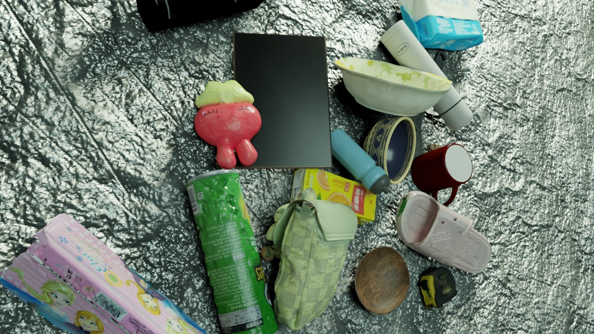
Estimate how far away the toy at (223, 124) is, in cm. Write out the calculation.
Edge pixels: (228, 80), (227, 169)
Actual size ≈ 12.3 cm
Apparent size = sqrt((228 - 227)^2 + (169 - 80)^2) = 89 px
Focal length ≈ 490 px
Distance = focal length * actual size / apparent size = 490 * 12.3 / 89 = 67.7 cm
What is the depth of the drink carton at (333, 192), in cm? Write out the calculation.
Edge pixels: (292, 180), (375, 208)
Actual size ≈ 13.6 cm
Apparent size = sqrt((375 - 292)^2 + (208 - 180)^2) = 88 px
Distance = focal length * actual size / apparent size = 490 * 13.6 / 88 = 75.7 cm
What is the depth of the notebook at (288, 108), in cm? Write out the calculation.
Edge pixels: (282, 34), (282, 167)
Actual size ≈ 19.8 cm
Apparent size = 167 - 34 = 133 px
Distance = focal length * actual size / apparent size = 490 * 19.8 / 133 = 72.9 cm
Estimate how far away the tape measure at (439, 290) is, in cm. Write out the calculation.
Edge pixels: (437, 266), (437, 307)
Actual size ≈ 7.1 cm
Apparent size = 307 - 266 = 41 px
Distance = focal length * actual size / apparent size = 490 * 7.1 / 41 = 84.9 cm
